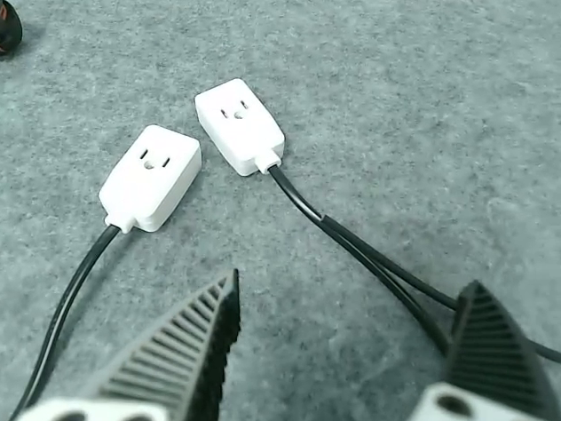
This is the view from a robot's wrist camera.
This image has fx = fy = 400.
**Question:** Let me know the depth of the surface at <168, 206>.
**Answer:** The camera is 20 cm from the surface at <168, 206>.

**Question:** How far is the surface at <128, 40> from me, looking through this camera?
**Answer:** Around 25 cm.

**Question:** How far back from the lens is the surface at <38, 88>?
**Answer:** Roughly 23 cm from the viewpoint.

**Question:** Give the depth of the surface at <480, 111> relative to the camera.
**Answer:** 26 cm.

